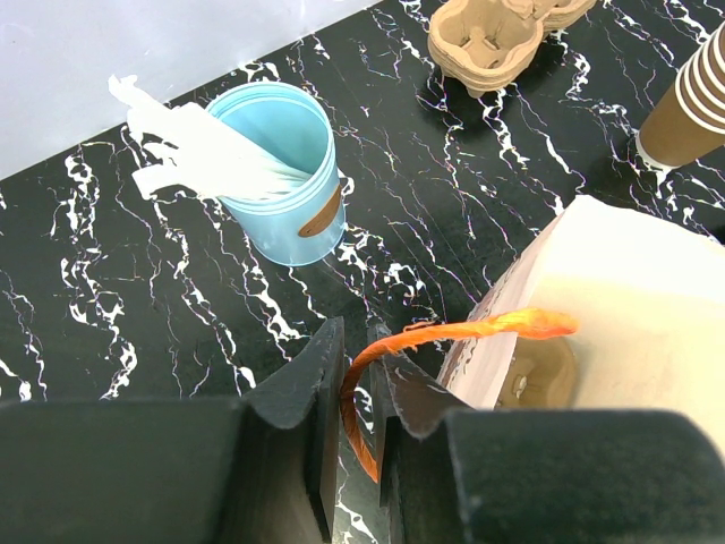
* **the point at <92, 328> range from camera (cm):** 45.4
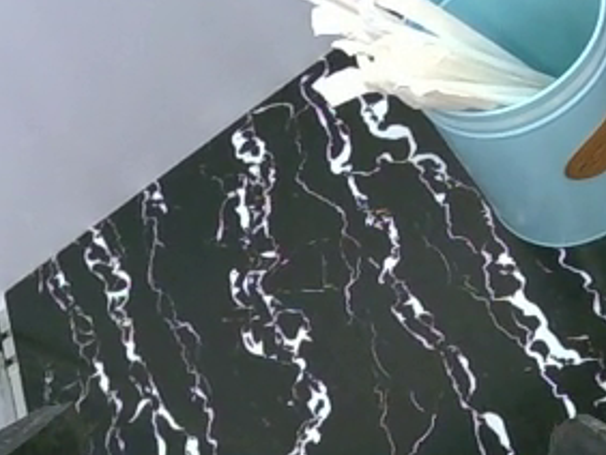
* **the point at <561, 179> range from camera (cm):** 44.9
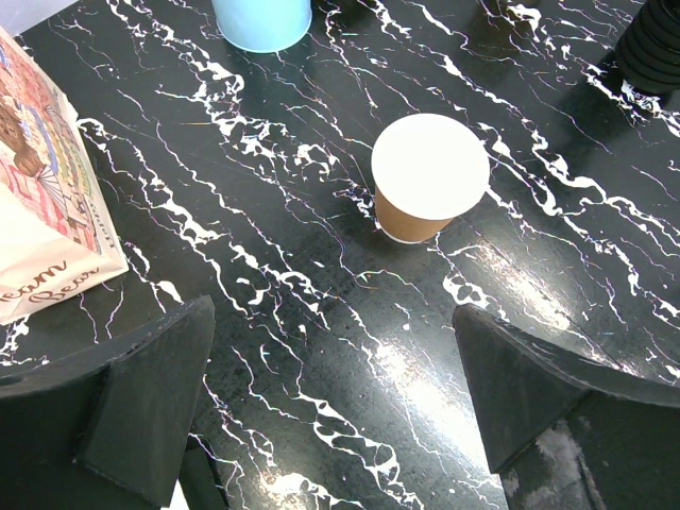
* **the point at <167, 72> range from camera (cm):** 43.5
